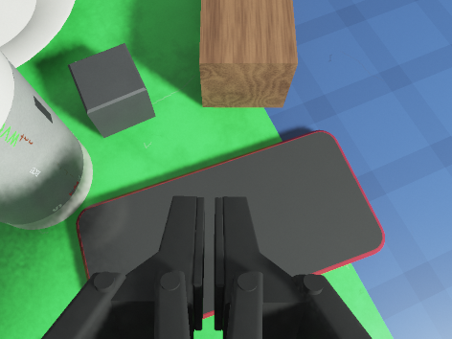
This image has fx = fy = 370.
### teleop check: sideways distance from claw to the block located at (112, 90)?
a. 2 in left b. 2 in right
a

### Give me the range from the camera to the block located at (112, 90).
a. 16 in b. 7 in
b

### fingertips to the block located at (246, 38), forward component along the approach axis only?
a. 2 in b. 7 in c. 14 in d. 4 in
d

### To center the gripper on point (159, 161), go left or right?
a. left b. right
a

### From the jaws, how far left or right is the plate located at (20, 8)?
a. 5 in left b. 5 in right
a

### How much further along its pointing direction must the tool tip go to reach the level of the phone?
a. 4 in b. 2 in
b

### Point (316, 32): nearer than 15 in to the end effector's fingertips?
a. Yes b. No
a

